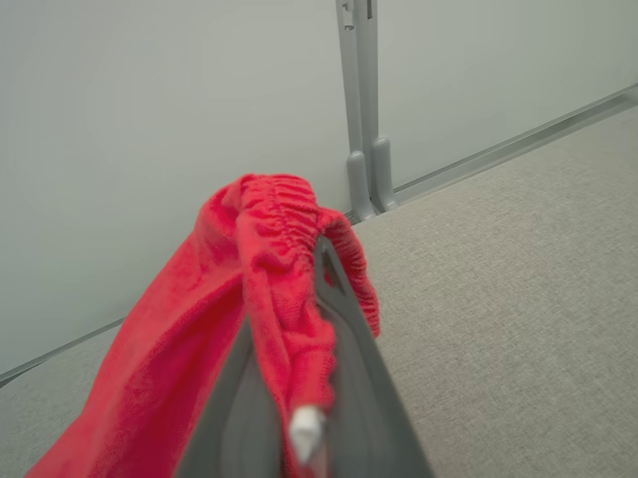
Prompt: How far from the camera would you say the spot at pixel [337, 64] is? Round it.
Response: 50 cm

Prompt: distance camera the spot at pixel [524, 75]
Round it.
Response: 70 cm

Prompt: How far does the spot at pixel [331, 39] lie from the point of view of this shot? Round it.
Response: 47 cm

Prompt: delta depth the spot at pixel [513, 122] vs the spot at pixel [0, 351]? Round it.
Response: 23 cm

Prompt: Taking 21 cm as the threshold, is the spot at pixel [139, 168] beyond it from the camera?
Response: Yes

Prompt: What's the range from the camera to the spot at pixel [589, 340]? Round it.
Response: 24 cm

